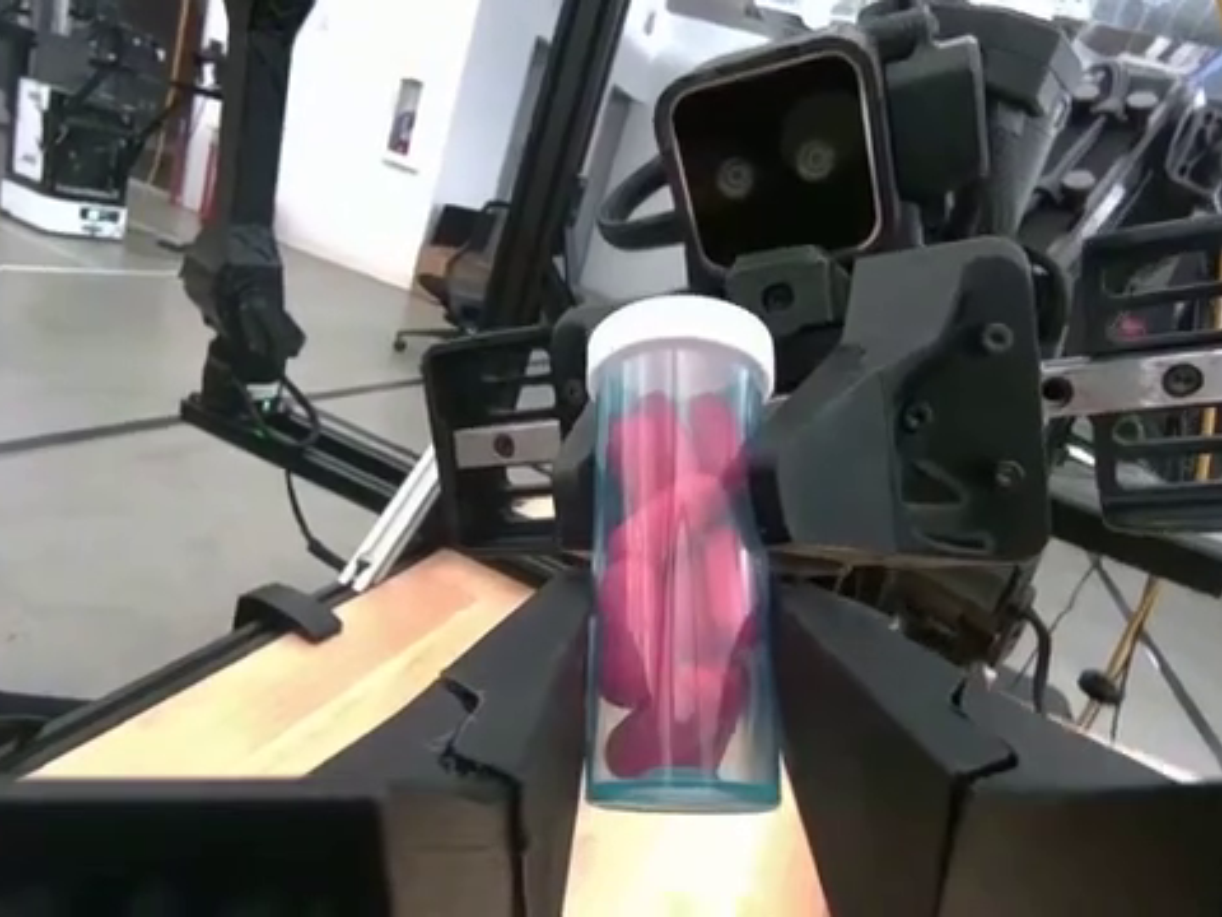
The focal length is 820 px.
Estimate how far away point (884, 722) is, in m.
0.071
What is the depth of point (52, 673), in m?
1.506
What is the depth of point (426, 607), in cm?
54.3
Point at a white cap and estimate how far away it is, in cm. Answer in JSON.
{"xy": [678, 319], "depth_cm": 11.1}
